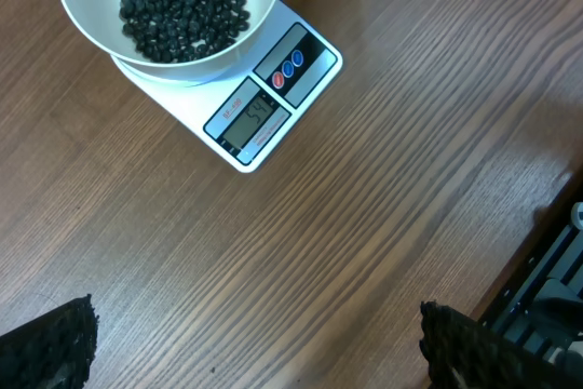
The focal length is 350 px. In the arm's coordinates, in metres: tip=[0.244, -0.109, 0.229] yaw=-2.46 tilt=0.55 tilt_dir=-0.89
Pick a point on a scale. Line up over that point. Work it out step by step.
Scale: pixel (240, 109)
Spot straight below the gripper: (267, 255)
Error right in the image ~ -0.025 m
Error up in the image ~ 0.135 m
Image right, in the arm's axes = (cos(yaw), sin(yaw)) = (cos(-2.46), sin(-2.46)) = (-0.777, -0.630)
Image up, in the arm's axes = (-sin(yaw), cos(yaw)) = (0.630, -0.777)
Move = error right * image right + error up * image up = -0.025 * (-0.777, -0.630) + 0.135 * (0.630, -0.777) = (0.104, -0.089) m
Goal = tip + move = (0.244, -0.109) + (0.104, -0.089) = (0.348, -0.198) m
Length of the move = sqrt(0.104**2 + (-0.089)**2) = 0.137 m
Lined up before moving (within 0.02 m)? 0.137 >= 0.02, so no
